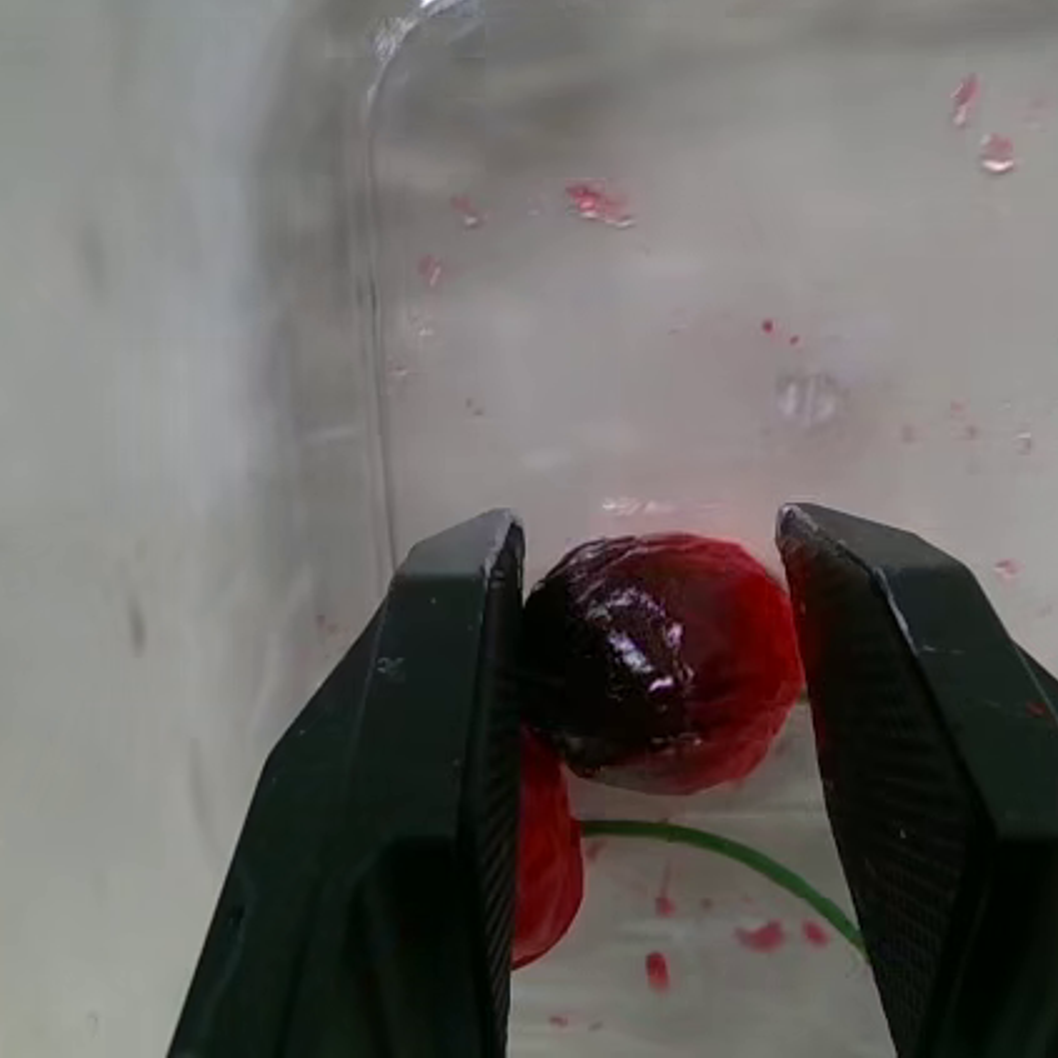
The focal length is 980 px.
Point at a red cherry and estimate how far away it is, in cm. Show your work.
Location: (661, 676)
Endpoints: (661, 536), (661, 791)
Size in the image = 791 - 536 = 255 px
Real size ≈ 2.5 cm
Depth = focal length × real size / size in the image = 980 × 2.5 / 255 = 9.6 cm
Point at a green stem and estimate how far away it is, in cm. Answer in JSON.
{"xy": [651, 831], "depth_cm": 11.7}
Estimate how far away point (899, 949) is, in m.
0.070
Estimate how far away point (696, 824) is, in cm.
11.7
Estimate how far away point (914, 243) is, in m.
0.111
